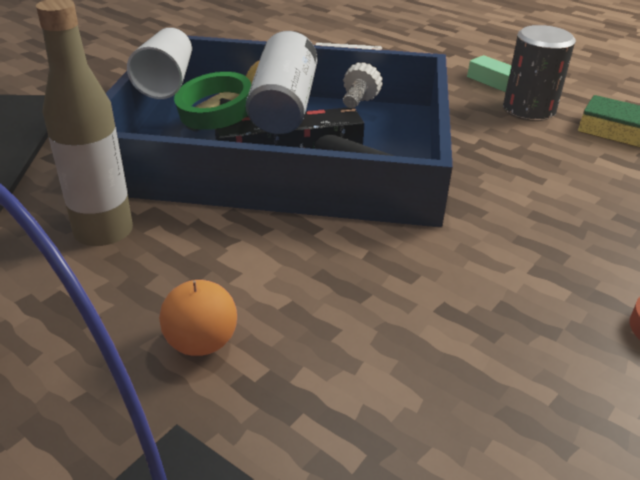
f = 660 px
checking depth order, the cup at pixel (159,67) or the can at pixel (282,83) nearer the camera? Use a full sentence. Between the cup at pixel (159,67) and the can at pixel (282,83), the lens is nearest to the can.
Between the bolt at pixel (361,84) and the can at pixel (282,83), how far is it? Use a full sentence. The vector from the can at pixel (282,83) to the bolt at pixel (361,84) has a length of 16.1 centimeters.
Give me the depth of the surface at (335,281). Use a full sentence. Along the camera's viewing axis, the surface at (335,281) is 63.1 centimeters out.
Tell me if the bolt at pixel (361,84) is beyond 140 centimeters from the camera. No
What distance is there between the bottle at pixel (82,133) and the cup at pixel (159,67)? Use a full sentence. A string stretched from the bottle at pixel (82,133) to the cup at pixel (159,67) would measure 29.3 centimeters.
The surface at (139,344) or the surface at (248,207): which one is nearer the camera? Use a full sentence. Between the surface at (139,344) and the surface at (248,207), the one that comes first in depth is the surface at (139,344).
